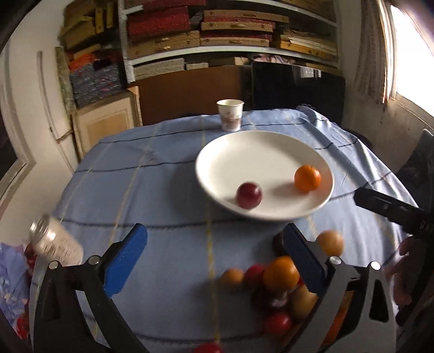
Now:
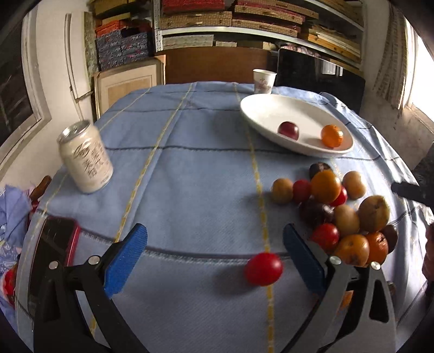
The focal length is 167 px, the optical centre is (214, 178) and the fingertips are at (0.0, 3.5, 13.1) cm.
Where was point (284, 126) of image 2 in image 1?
[243, 190]
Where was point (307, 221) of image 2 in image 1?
[259, 311]
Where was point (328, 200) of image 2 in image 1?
[281, 292]
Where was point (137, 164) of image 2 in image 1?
[102, 245]
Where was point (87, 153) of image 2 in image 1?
[54, 251]
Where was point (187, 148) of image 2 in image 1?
[144, 225]
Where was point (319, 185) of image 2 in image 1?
[271, 277]
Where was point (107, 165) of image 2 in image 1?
[75, 252]
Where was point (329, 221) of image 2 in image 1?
[281, 310]
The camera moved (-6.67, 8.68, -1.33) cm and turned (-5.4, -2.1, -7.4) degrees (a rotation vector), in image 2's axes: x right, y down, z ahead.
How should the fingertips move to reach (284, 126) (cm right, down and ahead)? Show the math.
In image 1: (243, 190)
Lens distortion: too large to triangulate
Depth ≈ 24.5 cm
Right of the camera ≈ 11.3 cm
Down from the camera ≈ -8.4 cm
From the fingertips = (right, down, depth) - fingertips = (11.3, -8.4, 24.5) - (0.0, 3.5, 13.1) = (11.3, -11.9, 11.4) cm
Is that point where the fingertips would close? no
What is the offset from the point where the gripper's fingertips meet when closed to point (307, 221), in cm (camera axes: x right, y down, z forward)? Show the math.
In image 1: (259, 311)
Lens distortion: too large to triangulate
Depth ≈ 15.6 cm
Right of the camera ≈ 10.0 cm
Down from the camera ≈ 4.6 cm
From the fingertips = (right, down, depth) - fingertips = (10.0, 4.6, 15.6) - (0.0, 3.5, 13.1) = (10.0, 1.1, 2.5) cm
Is that point where the fingertips would close? no
